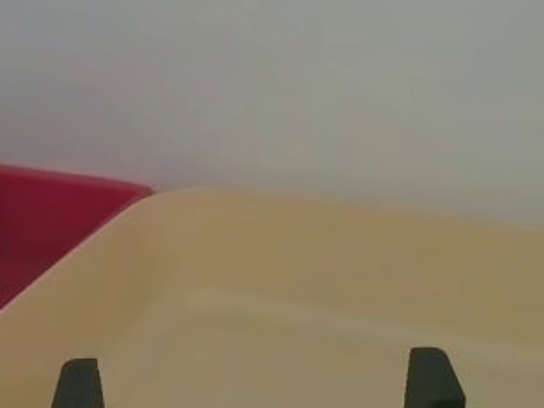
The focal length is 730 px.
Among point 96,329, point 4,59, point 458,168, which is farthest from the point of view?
point 4,59

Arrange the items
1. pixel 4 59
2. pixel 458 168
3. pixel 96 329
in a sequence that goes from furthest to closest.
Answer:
1. pixel 4 59
2. pixel 458 168
3. pixel 96 329

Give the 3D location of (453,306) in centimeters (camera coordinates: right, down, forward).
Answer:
(10.4, 5.9, 42.2)

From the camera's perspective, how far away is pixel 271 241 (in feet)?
1.447

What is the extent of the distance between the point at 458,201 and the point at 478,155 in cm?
2.9

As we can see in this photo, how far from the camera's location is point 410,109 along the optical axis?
0.410m

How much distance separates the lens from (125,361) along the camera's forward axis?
0.395m

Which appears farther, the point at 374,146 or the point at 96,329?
the point at 374,146

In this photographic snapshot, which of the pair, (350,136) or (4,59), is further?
(4,59)

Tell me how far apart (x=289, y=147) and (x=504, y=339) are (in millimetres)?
167

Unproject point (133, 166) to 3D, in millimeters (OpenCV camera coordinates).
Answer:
(-92, -25, 477)

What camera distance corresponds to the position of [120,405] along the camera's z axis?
371 millimetres

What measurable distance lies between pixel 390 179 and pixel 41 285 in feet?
0.683

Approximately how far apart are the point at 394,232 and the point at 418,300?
0.045 m

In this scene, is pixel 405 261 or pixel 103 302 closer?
pixel 103 302

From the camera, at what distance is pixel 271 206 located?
0.432 metres

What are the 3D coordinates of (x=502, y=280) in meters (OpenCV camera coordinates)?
(0.128, 0.043, 0.409)

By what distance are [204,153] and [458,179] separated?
0.506ft

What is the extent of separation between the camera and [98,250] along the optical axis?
37.8 centimetres

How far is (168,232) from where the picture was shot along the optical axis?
439mm

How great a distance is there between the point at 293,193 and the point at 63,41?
17.5 cm

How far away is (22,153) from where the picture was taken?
0.500m

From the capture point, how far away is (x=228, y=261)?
0.454m
